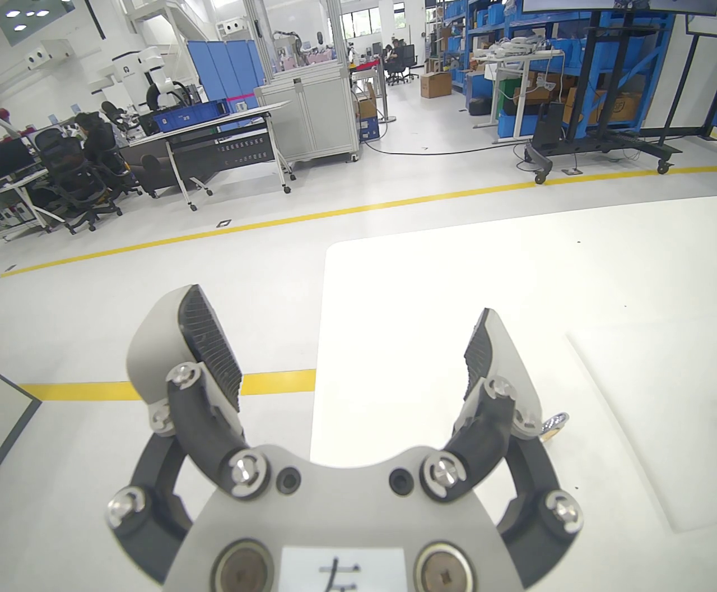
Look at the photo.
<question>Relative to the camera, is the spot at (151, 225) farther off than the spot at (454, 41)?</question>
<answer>No.</answer>
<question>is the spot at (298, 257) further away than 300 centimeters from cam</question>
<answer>No.</answer>
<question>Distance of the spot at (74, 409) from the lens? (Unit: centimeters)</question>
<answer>125</answer>
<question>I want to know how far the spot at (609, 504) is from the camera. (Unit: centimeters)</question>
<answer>20</answer>
